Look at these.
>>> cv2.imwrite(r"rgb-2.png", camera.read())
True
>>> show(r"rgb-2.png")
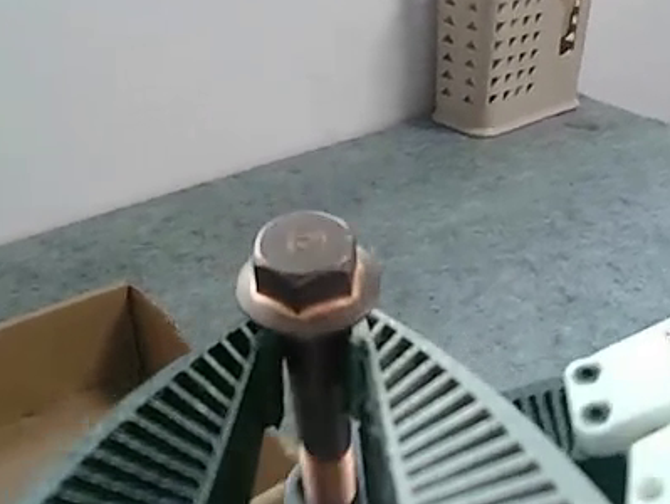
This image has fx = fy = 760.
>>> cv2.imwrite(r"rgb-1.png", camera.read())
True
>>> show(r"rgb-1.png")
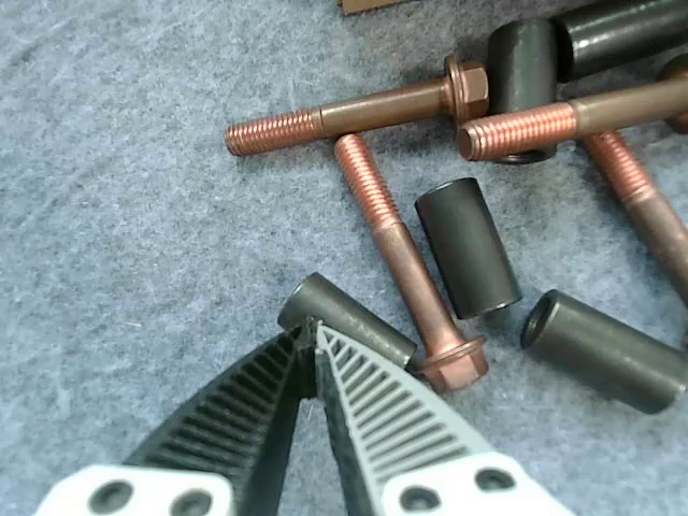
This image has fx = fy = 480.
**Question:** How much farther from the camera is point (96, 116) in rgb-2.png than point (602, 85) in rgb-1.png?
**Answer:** 35.6 cm

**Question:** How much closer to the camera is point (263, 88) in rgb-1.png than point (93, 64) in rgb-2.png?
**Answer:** 32.8 cm

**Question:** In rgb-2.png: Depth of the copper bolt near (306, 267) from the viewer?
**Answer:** around 10.4 cm

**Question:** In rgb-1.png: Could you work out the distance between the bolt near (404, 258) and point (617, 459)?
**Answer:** around 7.6 cm

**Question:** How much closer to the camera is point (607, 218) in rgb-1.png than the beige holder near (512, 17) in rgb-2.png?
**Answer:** 47.3 cm

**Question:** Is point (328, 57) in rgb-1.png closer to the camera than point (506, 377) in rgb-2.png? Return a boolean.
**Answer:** true

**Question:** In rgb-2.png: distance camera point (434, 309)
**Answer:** around 43.1 cm

